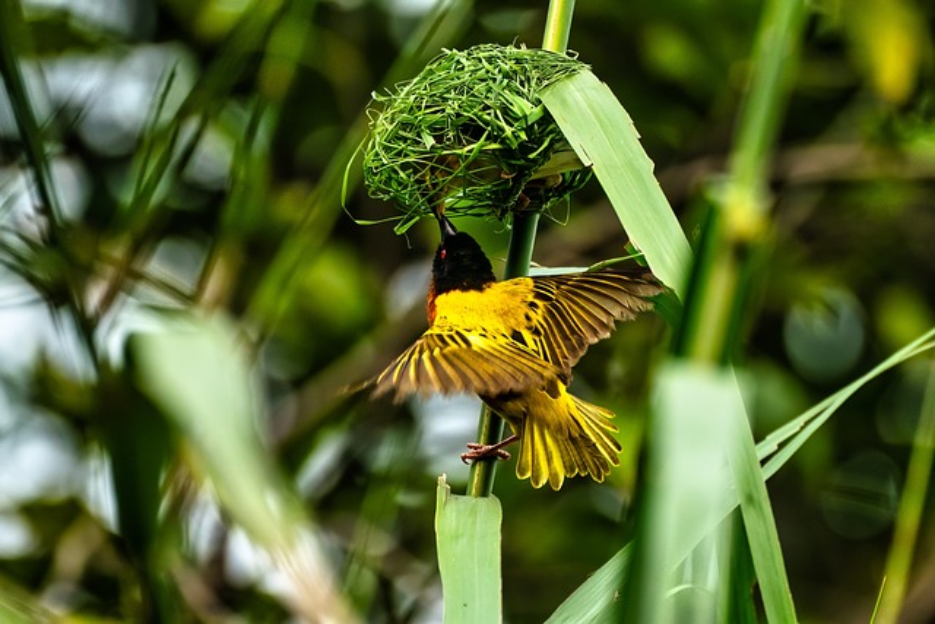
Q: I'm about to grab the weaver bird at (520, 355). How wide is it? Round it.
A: 12 centimeters
